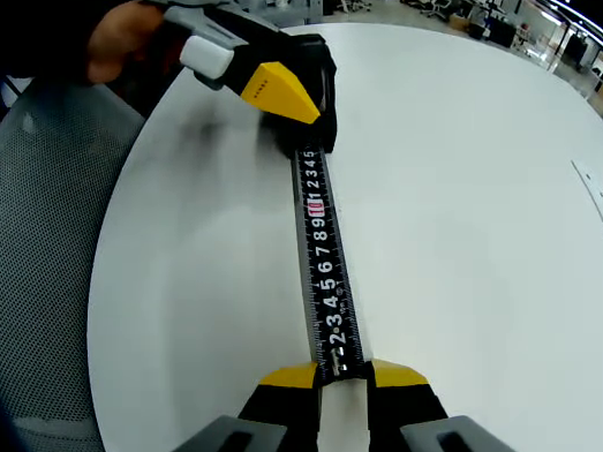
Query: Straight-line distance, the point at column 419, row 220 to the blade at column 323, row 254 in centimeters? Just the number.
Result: 7.3
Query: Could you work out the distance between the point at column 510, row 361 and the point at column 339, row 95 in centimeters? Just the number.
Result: 28.1
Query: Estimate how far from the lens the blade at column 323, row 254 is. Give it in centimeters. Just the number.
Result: 13.4
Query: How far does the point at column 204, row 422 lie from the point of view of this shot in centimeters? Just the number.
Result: 10.7
